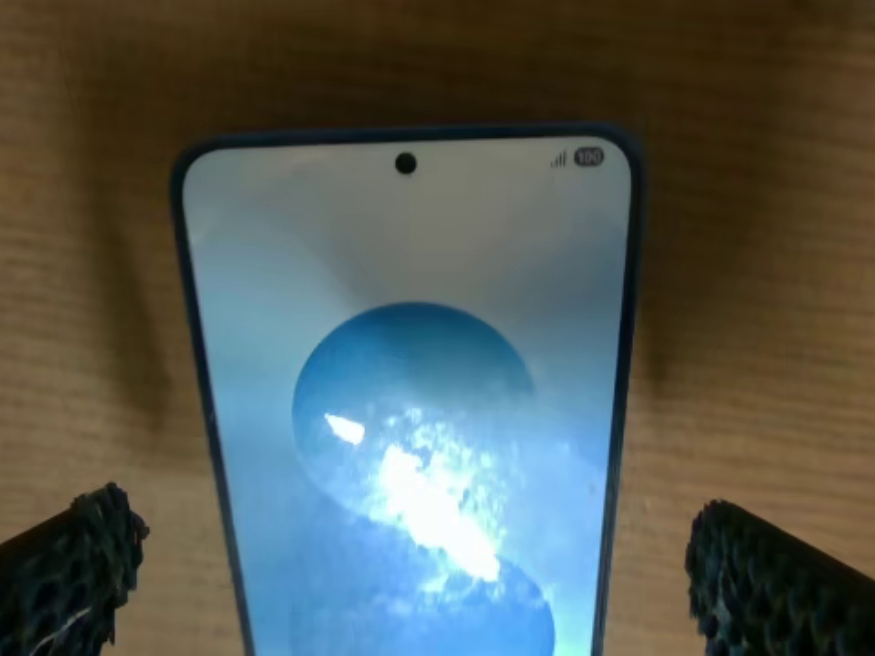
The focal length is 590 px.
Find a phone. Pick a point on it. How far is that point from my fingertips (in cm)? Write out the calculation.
Where the fingertips would meet: pixel (406, 538), depth ~ 9.5 cm
Phone: pixel (411, 257), depth ~ 9.4 cm
Forward = object depth - fingertip depth = 9.4 - 9.5 = -0.1 cm
Right of the fingertips ~ 0.1 cm
Down from the fingertips ~ -4.5 cm
Total distance = sqrt(forward**2 + right**2 + down**2) = sqrt((-0.1)**2 + 0.1**2 + (-4.5)**2) = 4.5 cm
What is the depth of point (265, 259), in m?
0.095
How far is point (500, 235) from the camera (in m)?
0.094
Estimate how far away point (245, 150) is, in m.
0.089
